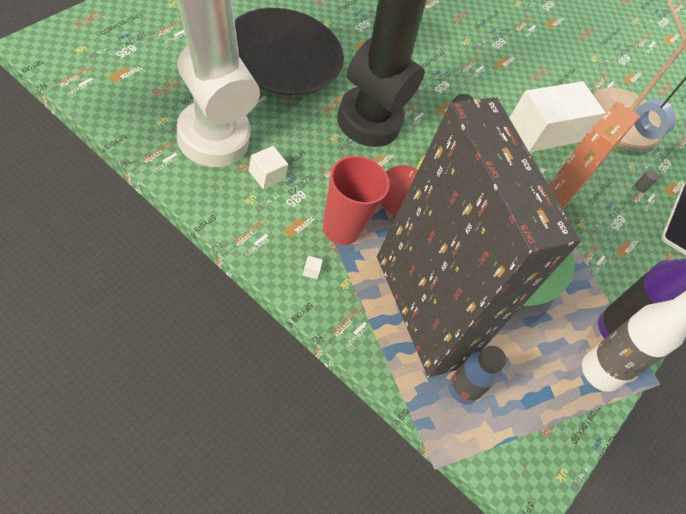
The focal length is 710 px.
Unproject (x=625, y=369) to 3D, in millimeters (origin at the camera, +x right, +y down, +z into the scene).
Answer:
(356, 142, 889)

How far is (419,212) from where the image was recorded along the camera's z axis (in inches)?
32.91

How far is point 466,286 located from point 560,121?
0.47 metres

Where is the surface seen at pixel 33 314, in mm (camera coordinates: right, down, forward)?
(-696, 130, 1590)

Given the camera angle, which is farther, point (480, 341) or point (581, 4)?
point (581, 4)

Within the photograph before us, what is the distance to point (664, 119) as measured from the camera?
1.05 meters

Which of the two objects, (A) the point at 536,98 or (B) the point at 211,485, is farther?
(B) the point at 211,485

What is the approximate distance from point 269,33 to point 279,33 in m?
0.02

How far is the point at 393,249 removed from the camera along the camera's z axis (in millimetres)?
925

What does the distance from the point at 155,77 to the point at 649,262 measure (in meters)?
0.81

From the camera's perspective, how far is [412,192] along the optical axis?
0.84m

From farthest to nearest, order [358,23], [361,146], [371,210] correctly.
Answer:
[358,23], [361,146], [371,210]

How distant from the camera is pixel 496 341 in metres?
0.95

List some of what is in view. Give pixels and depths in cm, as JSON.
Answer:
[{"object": "cup", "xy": [358, 187], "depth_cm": 95.9}, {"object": "box", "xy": [592, 152], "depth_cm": 97.6}]

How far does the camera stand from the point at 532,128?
1130 mm

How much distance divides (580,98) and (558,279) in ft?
1.08

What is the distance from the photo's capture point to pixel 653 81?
1.16 meters

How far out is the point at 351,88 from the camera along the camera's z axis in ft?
3.76
